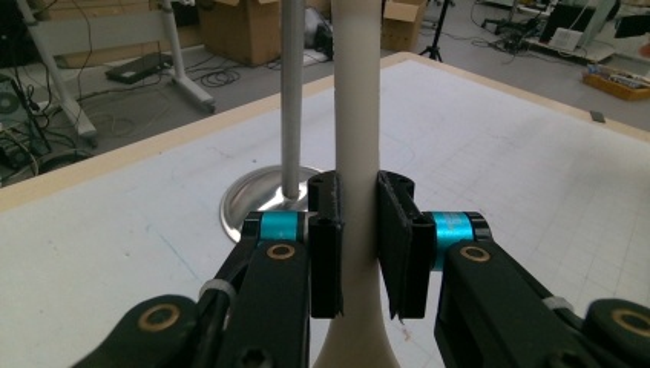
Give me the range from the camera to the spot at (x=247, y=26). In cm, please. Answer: 214.8 cm
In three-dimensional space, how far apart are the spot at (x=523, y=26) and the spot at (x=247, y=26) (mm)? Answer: 2860 mm
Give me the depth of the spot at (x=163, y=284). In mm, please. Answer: 285 mm
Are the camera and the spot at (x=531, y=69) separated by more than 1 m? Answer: yes
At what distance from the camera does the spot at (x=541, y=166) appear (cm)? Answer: 46.9 cm
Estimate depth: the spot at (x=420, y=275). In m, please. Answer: 0.074 m
